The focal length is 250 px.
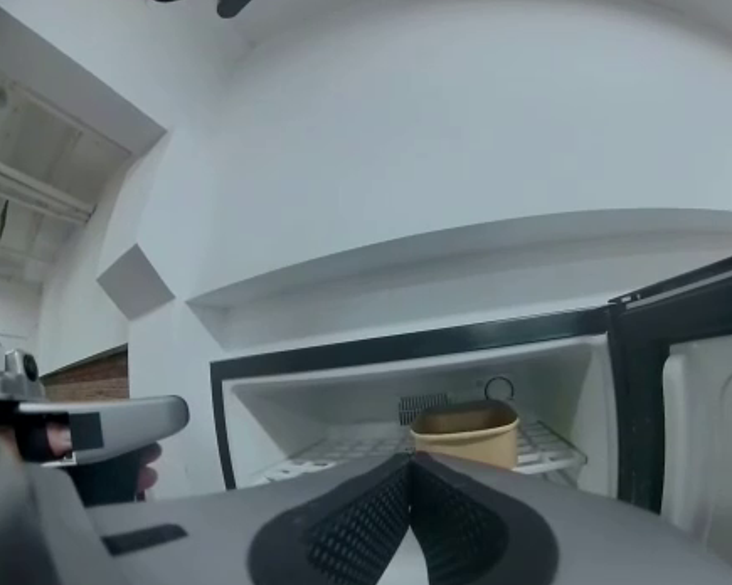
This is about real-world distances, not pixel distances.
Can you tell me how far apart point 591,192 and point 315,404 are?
70.2 cm

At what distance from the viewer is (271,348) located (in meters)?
0.79

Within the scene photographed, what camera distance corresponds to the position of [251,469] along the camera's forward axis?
0.807ft

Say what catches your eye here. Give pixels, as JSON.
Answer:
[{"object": "wire shelf", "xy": [561, 449]}, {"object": "container", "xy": [465, 434]}]

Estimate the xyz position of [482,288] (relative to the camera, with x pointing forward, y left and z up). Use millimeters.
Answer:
(613, -297, 17)

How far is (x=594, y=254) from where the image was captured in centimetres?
52.1

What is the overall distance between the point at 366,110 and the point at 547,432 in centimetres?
88.7

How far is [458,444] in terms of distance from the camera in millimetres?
181

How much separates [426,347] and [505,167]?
0.52 meters

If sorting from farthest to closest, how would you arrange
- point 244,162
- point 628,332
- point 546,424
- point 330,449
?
point 244,162
point 330,449
point 546,424
point 628,332

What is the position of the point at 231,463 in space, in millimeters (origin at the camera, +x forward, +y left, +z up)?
(235, 158, -180)

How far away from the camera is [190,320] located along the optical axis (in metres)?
0.77

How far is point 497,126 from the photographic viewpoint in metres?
0.54

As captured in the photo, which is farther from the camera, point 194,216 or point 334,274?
point 194,216

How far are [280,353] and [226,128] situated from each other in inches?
45.89

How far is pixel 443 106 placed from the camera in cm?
61.1

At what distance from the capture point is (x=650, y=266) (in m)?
0.45

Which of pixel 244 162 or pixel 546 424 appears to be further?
pixel 244 162
